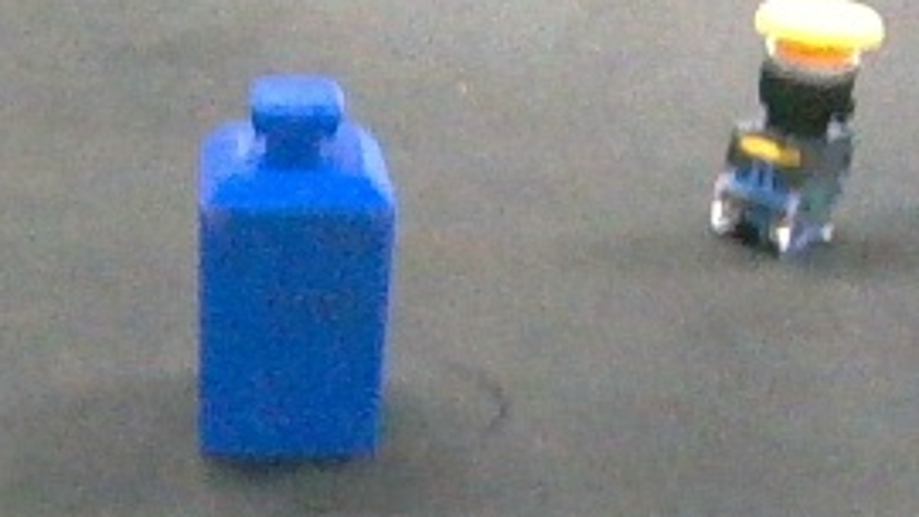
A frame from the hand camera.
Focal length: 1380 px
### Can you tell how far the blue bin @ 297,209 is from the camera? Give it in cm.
32.2 centimeters

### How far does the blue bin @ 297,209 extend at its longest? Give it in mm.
95 millimeters

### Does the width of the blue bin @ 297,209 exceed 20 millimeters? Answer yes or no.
Yes

